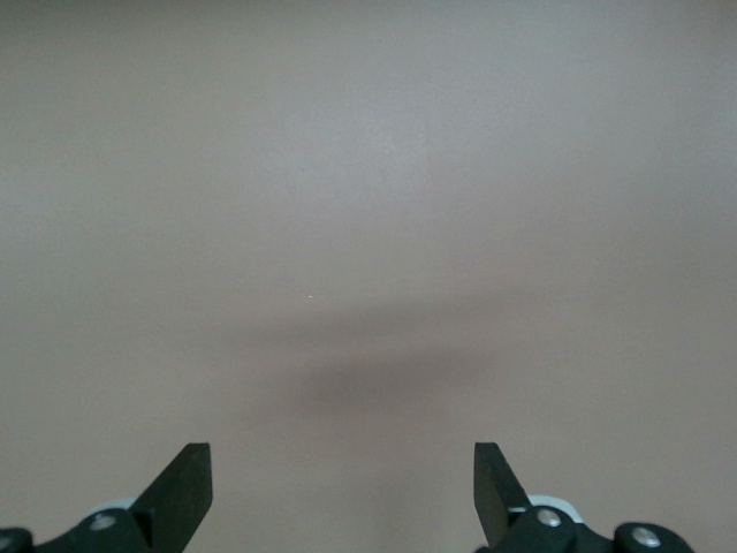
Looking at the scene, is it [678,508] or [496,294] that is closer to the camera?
[496,294]

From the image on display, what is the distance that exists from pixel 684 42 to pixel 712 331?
36.7 cm

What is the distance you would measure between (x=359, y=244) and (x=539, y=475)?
407mm

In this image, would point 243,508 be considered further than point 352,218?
Yes

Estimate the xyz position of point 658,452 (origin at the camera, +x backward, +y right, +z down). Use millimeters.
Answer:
(-615, 398, 237)

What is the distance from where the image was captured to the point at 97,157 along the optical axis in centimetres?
56.0

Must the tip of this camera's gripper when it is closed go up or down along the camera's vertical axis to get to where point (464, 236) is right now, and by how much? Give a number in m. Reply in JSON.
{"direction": "up", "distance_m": 0.120}

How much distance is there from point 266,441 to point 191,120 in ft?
1.43

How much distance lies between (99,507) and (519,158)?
0.75m

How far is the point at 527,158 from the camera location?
55.6 cm

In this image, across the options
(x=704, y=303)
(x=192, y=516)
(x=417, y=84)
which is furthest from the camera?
(x=704, y=303)

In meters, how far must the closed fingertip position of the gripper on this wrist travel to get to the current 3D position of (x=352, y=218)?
0.43

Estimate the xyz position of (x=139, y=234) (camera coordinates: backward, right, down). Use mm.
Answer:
(-575, -301, -61)

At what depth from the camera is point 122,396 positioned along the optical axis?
610mm

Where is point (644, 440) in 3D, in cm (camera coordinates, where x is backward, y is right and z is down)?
(-61.2, 37.7, 22.0)

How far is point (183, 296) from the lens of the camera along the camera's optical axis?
58.8 cm

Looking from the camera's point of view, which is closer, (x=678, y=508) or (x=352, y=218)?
(x=352, y=218)

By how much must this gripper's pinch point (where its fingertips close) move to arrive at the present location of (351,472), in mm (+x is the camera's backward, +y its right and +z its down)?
(-459, -18, 206)

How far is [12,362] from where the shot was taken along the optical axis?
60.2 cm

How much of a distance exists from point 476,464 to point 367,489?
0.53 m

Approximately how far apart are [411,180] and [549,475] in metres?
0.45

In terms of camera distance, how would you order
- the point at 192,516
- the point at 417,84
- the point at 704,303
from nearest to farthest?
1. the point at 192,516
2. the point at 417,84
3. the point at 704,303

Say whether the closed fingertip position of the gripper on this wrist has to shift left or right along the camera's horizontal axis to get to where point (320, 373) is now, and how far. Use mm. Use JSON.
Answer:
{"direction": "left", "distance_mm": 59}

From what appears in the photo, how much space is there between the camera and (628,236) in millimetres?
570

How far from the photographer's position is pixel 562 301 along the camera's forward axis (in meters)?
0.58

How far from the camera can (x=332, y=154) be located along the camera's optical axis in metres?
0.56

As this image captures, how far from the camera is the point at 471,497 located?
62.7cm
